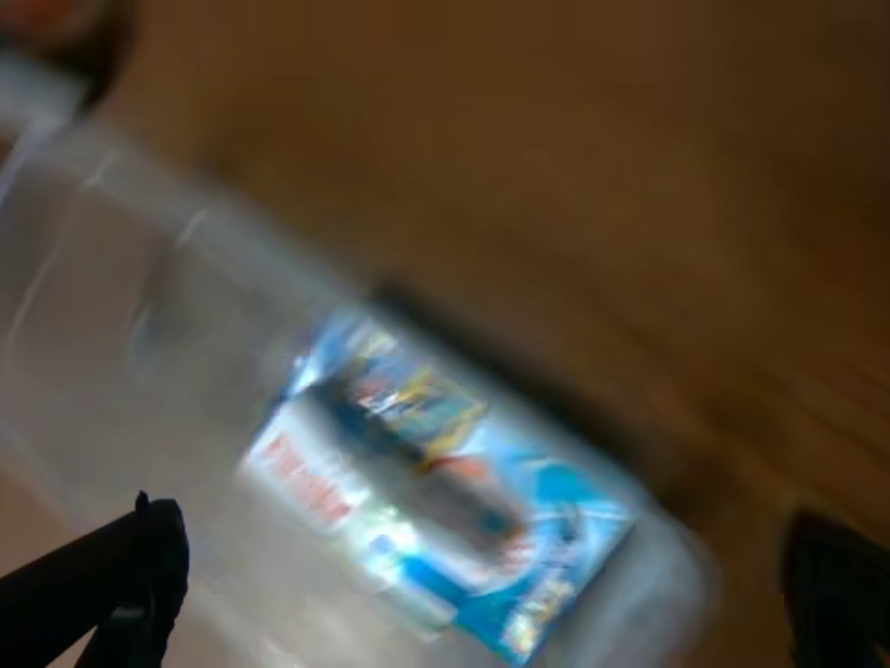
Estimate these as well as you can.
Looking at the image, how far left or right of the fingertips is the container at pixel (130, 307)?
205 mm to the left.
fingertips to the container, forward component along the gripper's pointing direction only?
About 247 mm.
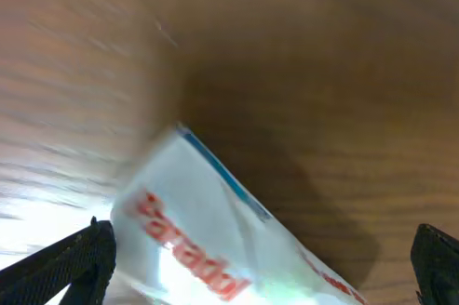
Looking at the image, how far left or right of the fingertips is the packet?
18 mm to the left.
